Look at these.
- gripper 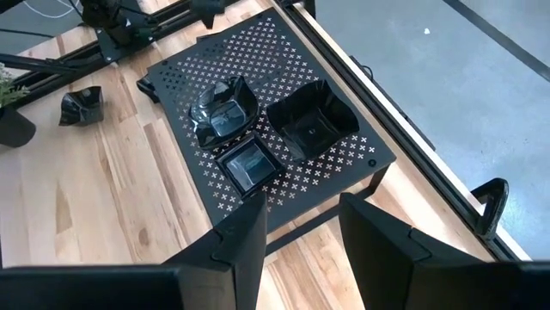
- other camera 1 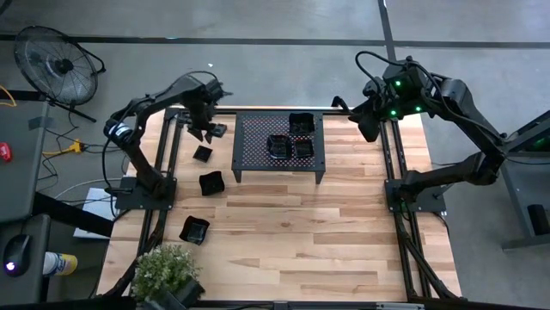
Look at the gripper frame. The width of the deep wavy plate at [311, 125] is 8.5 cm.
